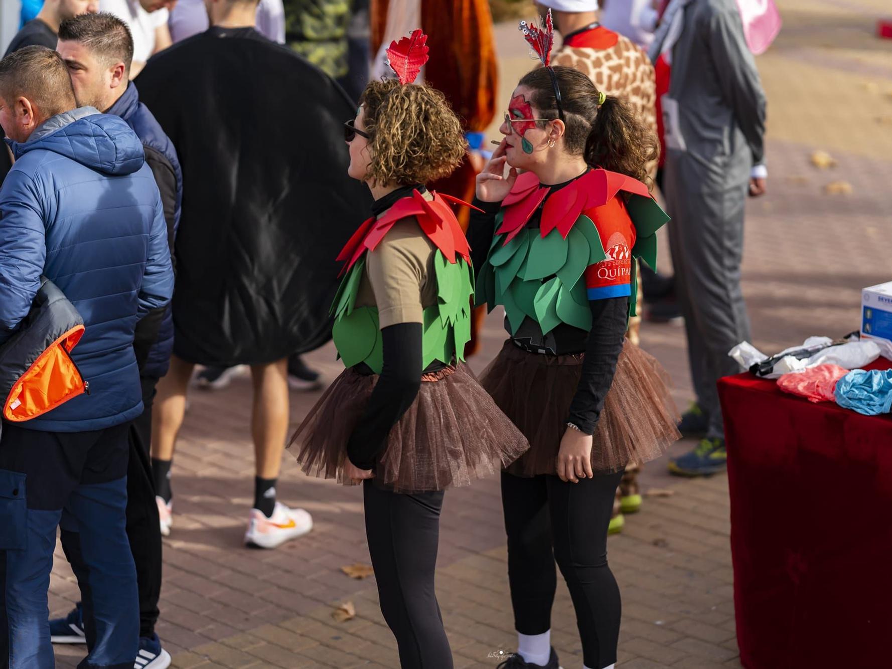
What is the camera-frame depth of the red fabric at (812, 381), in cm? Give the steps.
Edge pixels: (777, 379), (835, 400)
Physical size parallel to the image plane ~ 18.2 cm
Apparent size = sqrt((835 - 777)**2 + (400 - 379)**2) = 62 px
Focal length ~ 2540 px
Depth = focal length * physical size / apparent size = 2540 * 18.2 / 62 = 745.6 cm
